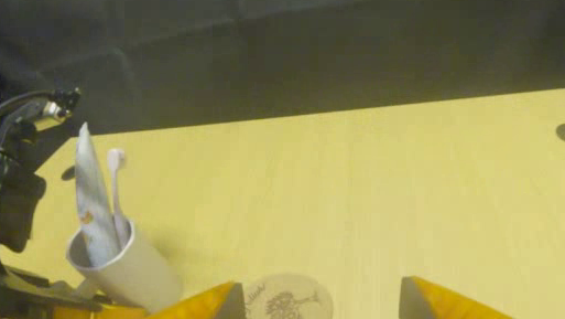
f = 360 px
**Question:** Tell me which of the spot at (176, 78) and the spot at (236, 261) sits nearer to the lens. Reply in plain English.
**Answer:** Going with the spot at (236, 261).

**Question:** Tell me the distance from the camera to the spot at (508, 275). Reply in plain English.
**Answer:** Roughly 28 centimeters.

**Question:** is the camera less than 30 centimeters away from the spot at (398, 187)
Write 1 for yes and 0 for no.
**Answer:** 0

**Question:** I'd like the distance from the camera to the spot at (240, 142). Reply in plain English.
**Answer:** Around 62 centimeters.

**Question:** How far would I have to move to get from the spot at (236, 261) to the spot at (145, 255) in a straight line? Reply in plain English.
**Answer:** Approximately 11 centimeters.

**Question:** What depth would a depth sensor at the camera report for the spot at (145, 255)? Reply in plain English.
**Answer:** About 31 centimeters.

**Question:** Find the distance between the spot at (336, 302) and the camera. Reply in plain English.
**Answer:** It's about 31 centimeters away.

